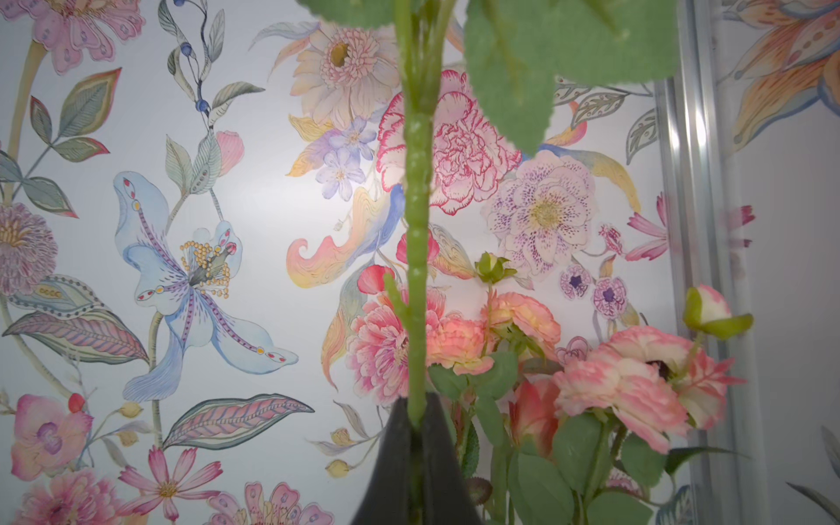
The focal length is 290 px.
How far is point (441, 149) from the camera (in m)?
0.32
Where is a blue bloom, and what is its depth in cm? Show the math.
Pixel: (354, 139)
Opposite edges: (350, 151), (361, 118)
Span in the image = √((361 - 350)² + (151 - 118)²) = 35 px
Real span ≈ 3.7 cm
Distance from the camera = focal length × real span / span in the image = 290 × 3.7 / 35 = 30.7 cm
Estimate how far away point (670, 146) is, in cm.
31.9
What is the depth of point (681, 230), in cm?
31.8
